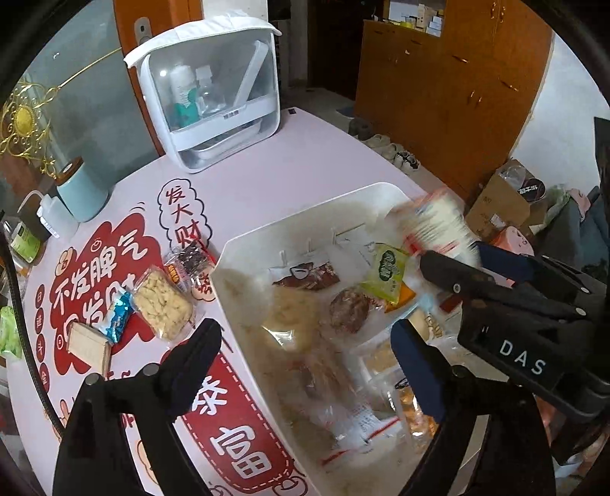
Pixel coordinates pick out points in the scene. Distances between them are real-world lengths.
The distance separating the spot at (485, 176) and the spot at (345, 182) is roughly 144 cm.
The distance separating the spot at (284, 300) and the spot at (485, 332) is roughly 21 cm.
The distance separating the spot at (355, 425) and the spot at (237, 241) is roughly 21 cm.
